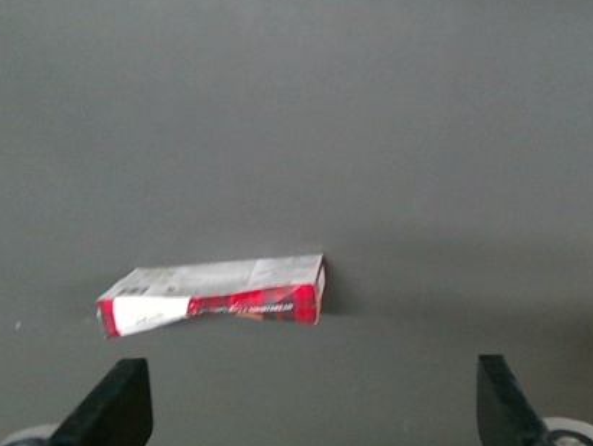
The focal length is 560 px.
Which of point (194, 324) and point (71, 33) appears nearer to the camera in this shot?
point (71, 33)

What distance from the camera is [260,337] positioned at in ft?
2.178

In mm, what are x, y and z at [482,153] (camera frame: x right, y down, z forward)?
(199, -74, 581)

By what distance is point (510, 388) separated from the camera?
0.413 ft

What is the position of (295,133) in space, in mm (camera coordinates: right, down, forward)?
(-1, -96, 599)

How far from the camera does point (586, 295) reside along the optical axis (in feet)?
1.987

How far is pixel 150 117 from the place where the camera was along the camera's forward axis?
24.16 inches

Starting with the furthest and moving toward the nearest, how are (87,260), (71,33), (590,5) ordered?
(87,260), (71,33), (590,5)

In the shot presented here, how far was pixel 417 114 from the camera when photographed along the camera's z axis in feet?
1.899

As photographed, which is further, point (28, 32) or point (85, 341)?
point (85, 341)

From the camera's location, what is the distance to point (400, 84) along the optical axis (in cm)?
57.3

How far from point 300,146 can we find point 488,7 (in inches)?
9.55

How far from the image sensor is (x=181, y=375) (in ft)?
2.257

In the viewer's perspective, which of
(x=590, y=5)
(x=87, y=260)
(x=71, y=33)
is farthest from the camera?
(x=87, y=260)

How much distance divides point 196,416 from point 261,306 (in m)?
0.239

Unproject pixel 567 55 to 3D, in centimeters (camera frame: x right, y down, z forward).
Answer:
(28.1, -17.3, 54.5)

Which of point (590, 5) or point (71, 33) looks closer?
point (590, 5)

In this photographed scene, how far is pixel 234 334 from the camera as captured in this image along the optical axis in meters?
0.667

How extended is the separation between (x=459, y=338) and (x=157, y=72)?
44.4 centimetres

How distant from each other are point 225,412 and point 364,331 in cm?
19.5

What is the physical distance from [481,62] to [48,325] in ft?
1.879

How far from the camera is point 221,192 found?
2.053 ft

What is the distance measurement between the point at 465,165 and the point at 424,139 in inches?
2.05
